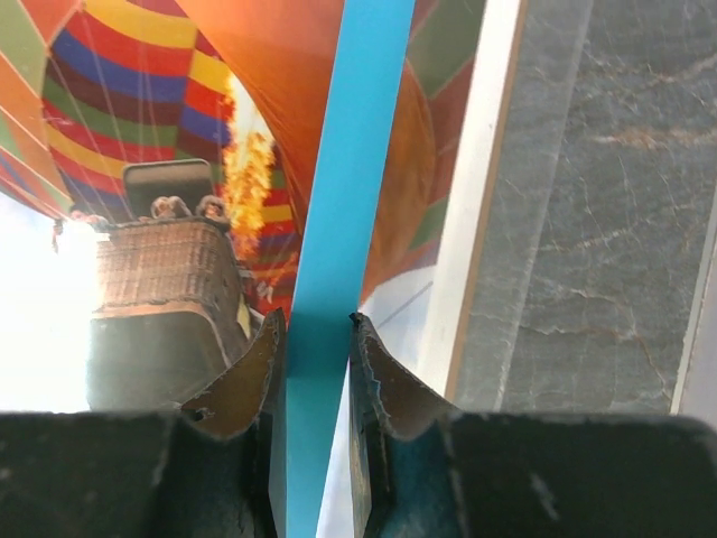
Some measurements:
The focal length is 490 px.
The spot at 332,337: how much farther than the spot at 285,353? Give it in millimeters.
33
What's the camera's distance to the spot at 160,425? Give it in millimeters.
33
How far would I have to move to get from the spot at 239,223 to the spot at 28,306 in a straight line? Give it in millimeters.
107
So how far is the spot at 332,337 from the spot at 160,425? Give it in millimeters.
106
